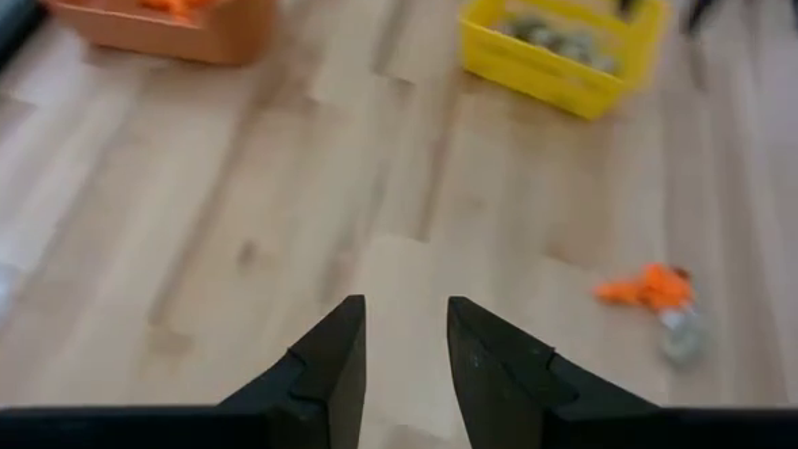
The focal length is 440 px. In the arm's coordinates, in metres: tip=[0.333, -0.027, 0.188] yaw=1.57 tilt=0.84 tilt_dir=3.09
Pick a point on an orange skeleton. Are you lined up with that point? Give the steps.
Orange skeleton: pixel (657, 290)
Where the gripper would land, going straight down: (371, 410)
Error right in the image ≈ 0.200 m
Error up in the image ≈ 0.076 m
Image right, in the arm's axes = (cos(yaw), sin(yaw)) = (cos(1.57), sin(1.57)) = (0.001, 1.000)
Image up, in the arm's axes = (-sin(yaw), cos(yaw)) = (-1.000, 0.001)
Move = error right × image right + error up × image up = 0.200 × (0.001, 1.000) + 0.076 × (-1.000, 0.001) = (-0.076, 0.200) m
New position = tip + move = (0.333, -0.027) + (-0.076, 0.200) = (0.257, 0.173) m
Distance to move = √((-0.076)² + 0.200²) = 0.214 m
Lined up (within 0.02 m)? 0.214 ≥ 0.02, so no
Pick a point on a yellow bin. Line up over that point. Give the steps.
Yellow bin: pixel (516, 64)
Where the gripper would land, going straight down: (371, 410)
Error right in the image ≈ 0.121 m
Error up in the image ≈ 0.265 m
Image right, in the arm's axes = (cos(yaw), sin(yaw)) = (cos(1.57), sin(1.57)) = (0.001, 1.000)
Image up, in the arm's axes = (-sin(yaw), cos(yaw)) = (-1.000, 0.001)
Move = error right × image right + error up × image up = 0.121 × (0.001, 1.000) + 0.265 × (-1.000, 0.001) = (-0.265, 0.121) m
New position = tip + move = (0.333, -0.027) + (-0.265, 0.121) = (0.068, 0.094) m
Distance to move = √((-0.265)² + 0.121²) = 0.291 m
Already lined up (within 0.02 m)? 0.291 ≥ 0.02, so no
